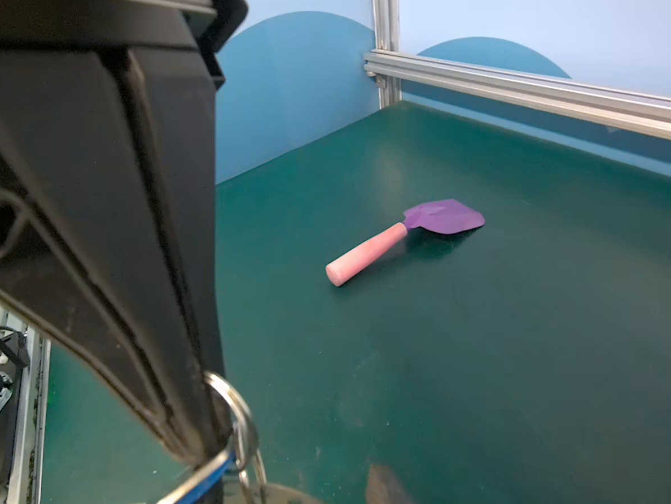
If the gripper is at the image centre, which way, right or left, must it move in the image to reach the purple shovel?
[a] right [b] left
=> a
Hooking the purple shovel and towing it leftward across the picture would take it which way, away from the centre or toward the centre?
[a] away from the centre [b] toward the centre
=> b
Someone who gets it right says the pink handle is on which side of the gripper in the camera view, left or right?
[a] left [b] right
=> b
